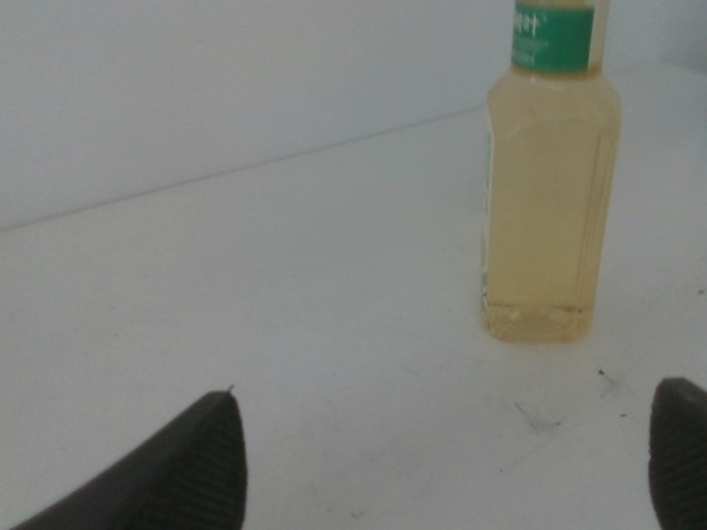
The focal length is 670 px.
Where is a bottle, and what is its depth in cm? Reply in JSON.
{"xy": [551, 97], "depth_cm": 28.8}
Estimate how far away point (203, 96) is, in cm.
52.1
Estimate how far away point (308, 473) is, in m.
0.294
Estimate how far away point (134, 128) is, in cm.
50.5
